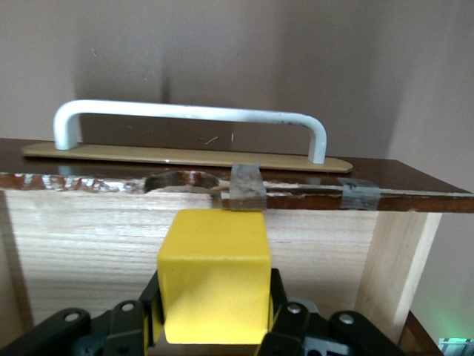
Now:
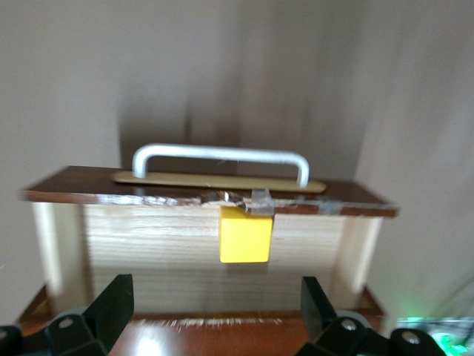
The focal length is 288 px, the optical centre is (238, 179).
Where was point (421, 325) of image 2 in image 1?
[463, 347]
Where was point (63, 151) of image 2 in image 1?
[7, 127]
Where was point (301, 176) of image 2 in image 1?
[315, 146]
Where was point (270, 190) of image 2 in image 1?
[264, 168]
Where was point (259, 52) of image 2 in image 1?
out of view
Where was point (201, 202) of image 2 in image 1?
[146, 185]
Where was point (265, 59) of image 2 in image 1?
out of view
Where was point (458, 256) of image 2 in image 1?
out of view
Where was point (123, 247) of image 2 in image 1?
[65, 252]
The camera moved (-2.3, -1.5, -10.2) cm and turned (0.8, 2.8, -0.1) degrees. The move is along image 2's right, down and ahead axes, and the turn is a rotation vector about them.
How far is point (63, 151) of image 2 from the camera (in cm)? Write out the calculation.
In image 1: (7, 127)
Lens distortion: small
Corrected for the turn = (7, 127) rotated by (-0.8, -2.8, 0.1) degrees = (-16, 129)
Disparity in x = -16 − 63 = -79 px
Pixels from centre = -16 − 238 = -254 px
Depth = (focal length × move right − pixels from centre × move ahead) ÷ disparity = (288 × (-2.3) − (-254) × (-10.2)) ÷ (-79) = (-662.4 − 2590.8) ÷ (-79) = -3253.2 ÷ (-79) = 41.2 cm
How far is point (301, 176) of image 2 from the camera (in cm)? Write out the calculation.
In image 1: (315, 146)
Lens distortion: small
Corrected for the turn = (315, 146) rotated by (-0.8, -2.8, 0.1) degrees = (300, 151)
Disparity in y = 151 − 176 = -25 px
Pixels from centre = 151 − 179 = -28 px
Depth = (focal length × move down − pixels from centre × move ahead) ÷ disparity = (288 × (-1.5) − (-28) × (-10.2)) ÷ (-25) = (-432 − 285.6) ÷ (-25) = -717.6 ÷ (-25) = 28.7 cm
